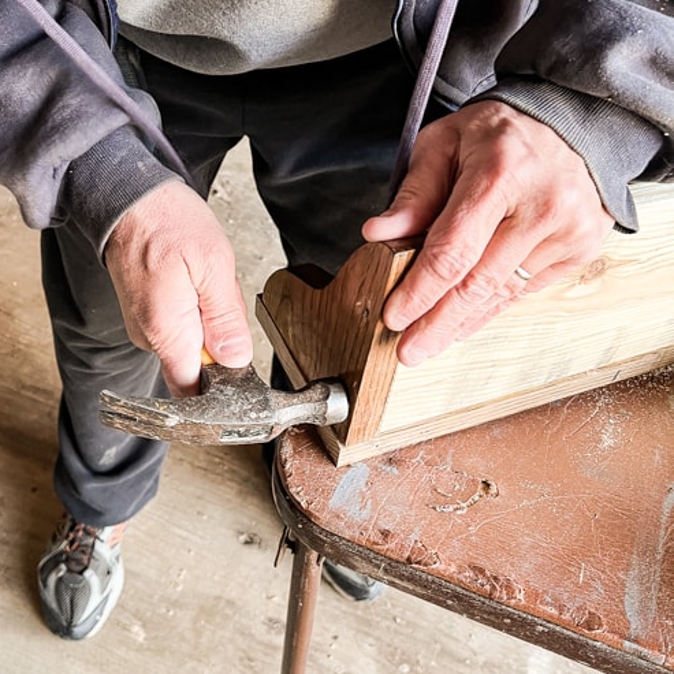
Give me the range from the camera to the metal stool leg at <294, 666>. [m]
Approx. 1.09 meters
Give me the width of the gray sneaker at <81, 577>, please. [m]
Approx. 0.10 meters
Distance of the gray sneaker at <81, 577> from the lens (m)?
Approx. 1.39 meters
